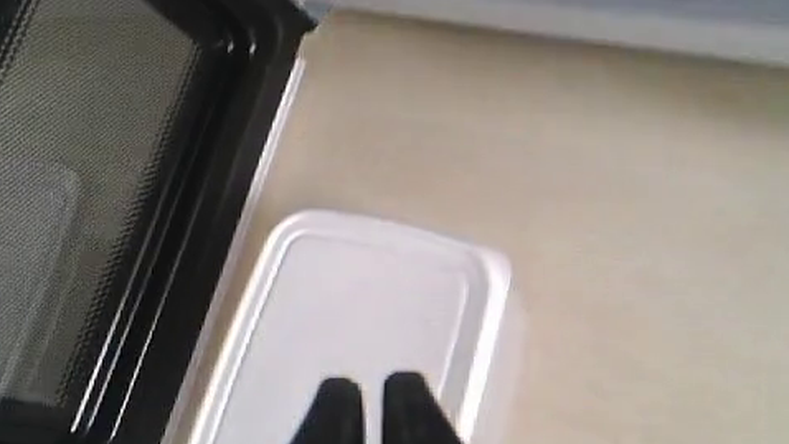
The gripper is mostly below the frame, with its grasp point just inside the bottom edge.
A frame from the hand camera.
Input: what is distance of the white plastic container at x=359, y=299 to the camera
Use millimetres. Number only.
Output: 388
